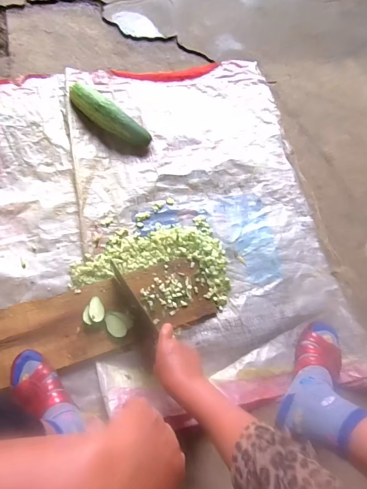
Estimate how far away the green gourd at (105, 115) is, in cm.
81.7
